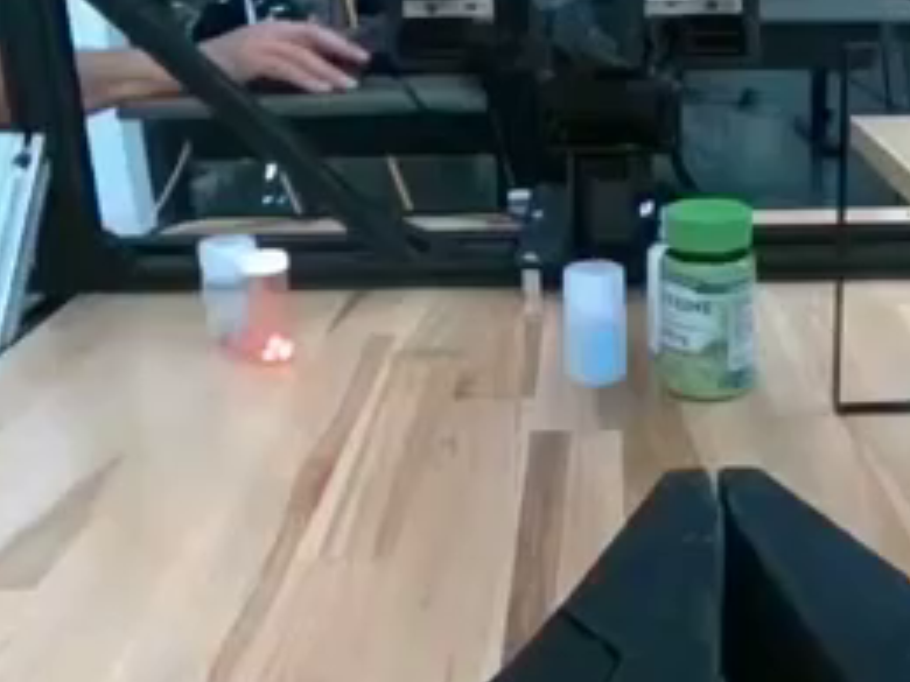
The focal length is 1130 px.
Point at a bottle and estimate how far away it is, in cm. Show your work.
Position in the image: (705, 225)
Edges: (707, 201), (707, 400)
Apparent size = 400 − 201 = 199 px
Physical size ≈ 10.1 cm
Depth = focal length × physical size ÷ apparent size = 1130 × 10.1 ÷ 199 = 57.4 cm
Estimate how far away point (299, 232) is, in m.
0.803
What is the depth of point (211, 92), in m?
0.710
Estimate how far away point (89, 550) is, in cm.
45.0
